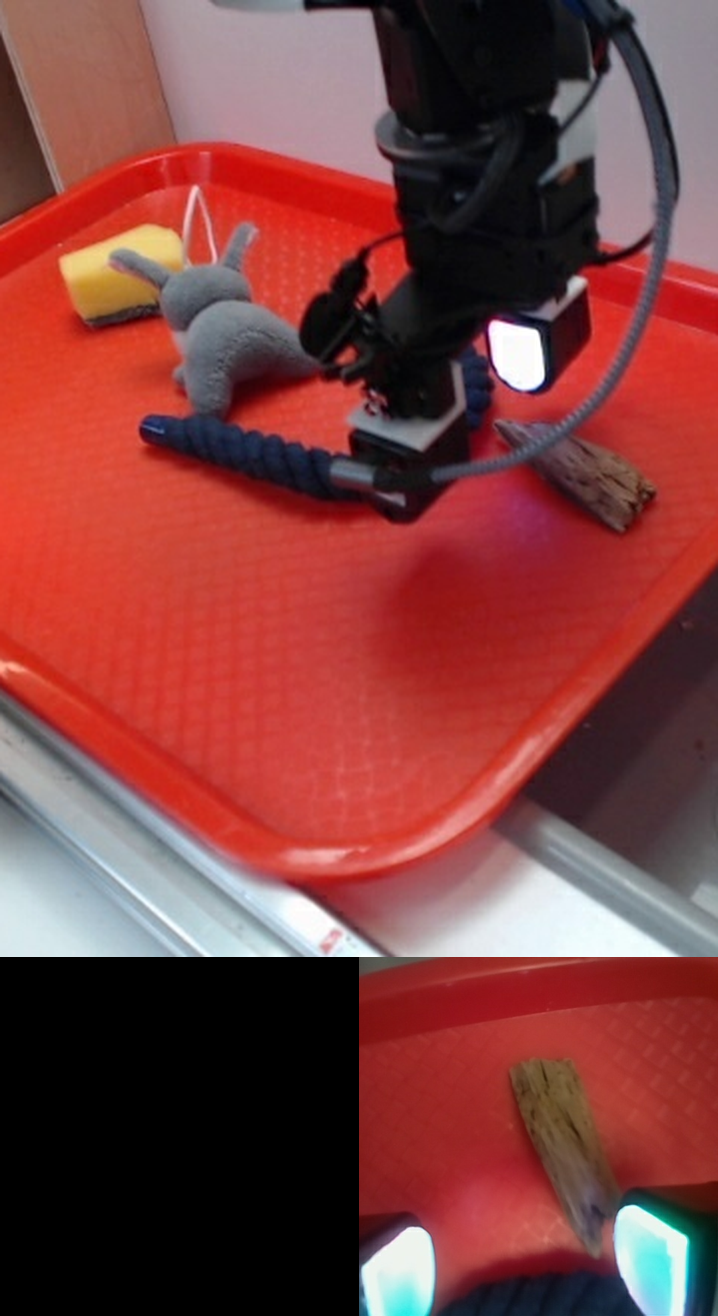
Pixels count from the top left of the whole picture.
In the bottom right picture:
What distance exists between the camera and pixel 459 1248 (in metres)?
0.083

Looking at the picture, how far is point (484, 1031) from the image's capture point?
9.0 centimetres

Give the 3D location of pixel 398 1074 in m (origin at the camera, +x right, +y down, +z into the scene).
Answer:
(-0.052, -0.023, 0.087)

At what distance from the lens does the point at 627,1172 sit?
0.089m

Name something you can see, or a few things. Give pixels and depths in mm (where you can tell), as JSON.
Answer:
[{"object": "wood chip", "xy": [560, 1141], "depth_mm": 75}, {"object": "rope", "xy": [532, 1293]}]

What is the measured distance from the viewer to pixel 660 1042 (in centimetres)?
9.5

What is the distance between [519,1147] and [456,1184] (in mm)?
26

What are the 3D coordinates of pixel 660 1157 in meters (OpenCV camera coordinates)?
(0.045, 0.008, 0.091)

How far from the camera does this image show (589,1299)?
76mm

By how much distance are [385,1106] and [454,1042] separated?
1.37 inches

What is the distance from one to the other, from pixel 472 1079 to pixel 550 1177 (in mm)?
45

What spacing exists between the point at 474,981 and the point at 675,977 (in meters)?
0.075

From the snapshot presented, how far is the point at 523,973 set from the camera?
0.269ft

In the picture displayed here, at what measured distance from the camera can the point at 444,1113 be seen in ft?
0.284

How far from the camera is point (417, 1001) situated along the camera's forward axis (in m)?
0.081
